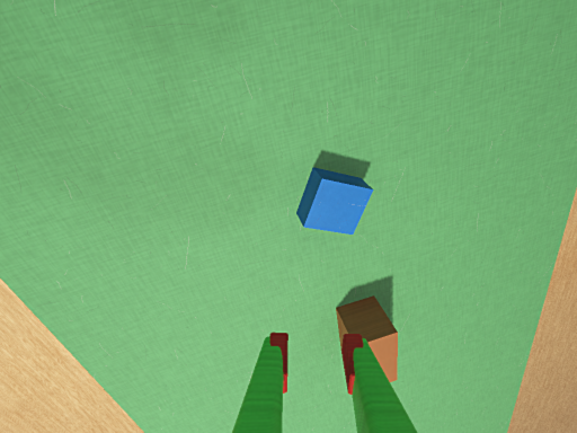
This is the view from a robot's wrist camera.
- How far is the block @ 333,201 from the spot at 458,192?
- 15.2 centimeters
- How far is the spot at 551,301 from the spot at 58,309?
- 266.2 centimeters
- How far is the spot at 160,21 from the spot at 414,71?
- 19.4 centimeters
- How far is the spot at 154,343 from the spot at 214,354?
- 6.8 centimeters
